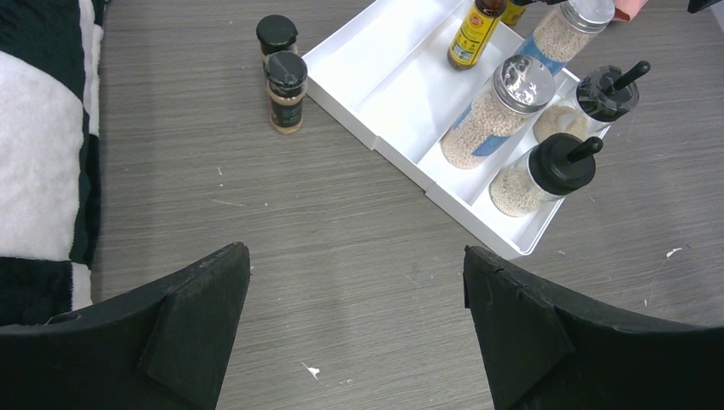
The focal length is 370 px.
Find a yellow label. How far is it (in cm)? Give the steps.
Pixel: (478, 25)
Edges: (459, 30), (485, 44)
Size in the image = sqrt((485 - 459)**2 + (44 - 30)**2) = 30 px
Real size ~ 3.8 cm
Depth = focal length * real size / size in the image = 370 * 3.8 / 30 = 46.9 cm
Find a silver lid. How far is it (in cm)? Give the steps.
Pixel: (523, 84)
Edges: (504, 61), (543, 106)
Size in the image = sqrt((543 - 504)**2 + (106 - 61)**2) = 60 px
Real size ~ 5.6 cm
Depth = focal length * real size / size in the image = 370 * 5.6 / 60 = 34.5 cm
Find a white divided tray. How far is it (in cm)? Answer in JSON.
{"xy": [388, 87], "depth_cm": 49.4}
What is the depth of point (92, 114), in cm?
39.5
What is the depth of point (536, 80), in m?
0.343
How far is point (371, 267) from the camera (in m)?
0.421
